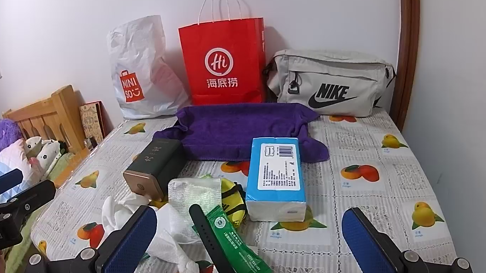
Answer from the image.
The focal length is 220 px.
Q: Report the vector from the camera to the grey Nike pouch as three numbers in centimetres, with axes x right, y down, z forward.
A: (22.0, -17.0, 55.0)
Q: Report the vector from the camera to the blue tissue pack as three numbers in centimetres, with axes x right, y down, z forward.
A: (3.7, 7.3, 30.8)
Q: Roughly where is the green sachet relative to the camera, in centimetres? Use x right, y down, z forward for the axes and give x, y, z.
A: (-0.5, 15.8, 26.2)
